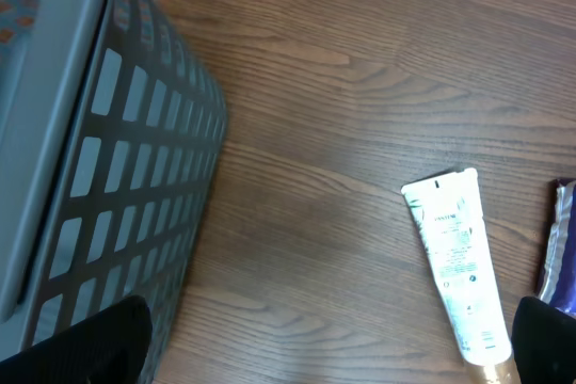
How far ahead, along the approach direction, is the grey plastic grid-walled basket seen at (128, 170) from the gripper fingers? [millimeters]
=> ~96 mm.
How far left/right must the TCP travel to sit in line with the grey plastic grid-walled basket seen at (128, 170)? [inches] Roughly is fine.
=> 4 in left.
